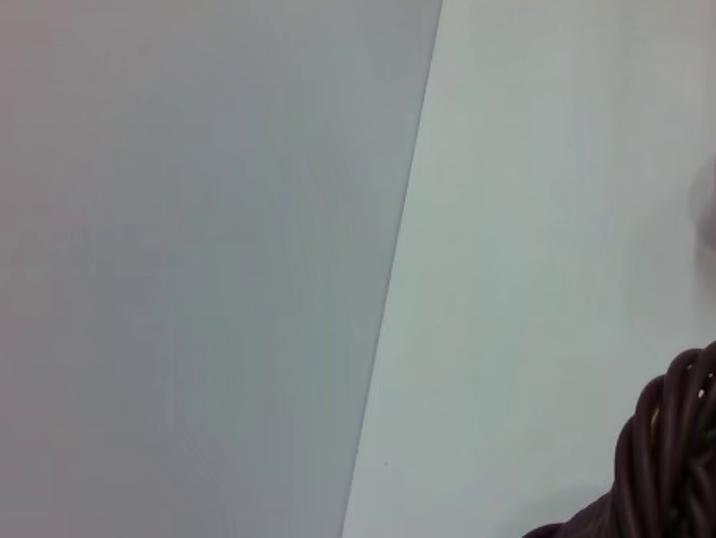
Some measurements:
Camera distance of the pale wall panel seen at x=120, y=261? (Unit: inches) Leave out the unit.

11.1

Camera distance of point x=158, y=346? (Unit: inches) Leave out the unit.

11.6

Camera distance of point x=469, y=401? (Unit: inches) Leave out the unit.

16.0

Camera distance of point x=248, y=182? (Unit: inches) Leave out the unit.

13.6

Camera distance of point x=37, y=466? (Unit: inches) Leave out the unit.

9.6

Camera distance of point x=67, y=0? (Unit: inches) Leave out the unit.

10.5

